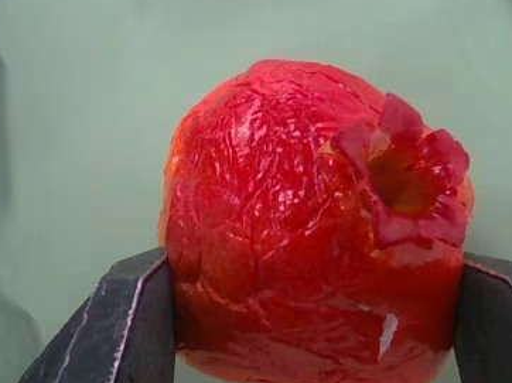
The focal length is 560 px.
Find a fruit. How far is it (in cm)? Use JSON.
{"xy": [314, 229], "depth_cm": 7.7}
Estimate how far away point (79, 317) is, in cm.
7.2
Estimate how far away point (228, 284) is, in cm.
8.2
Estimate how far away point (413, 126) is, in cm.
8.6
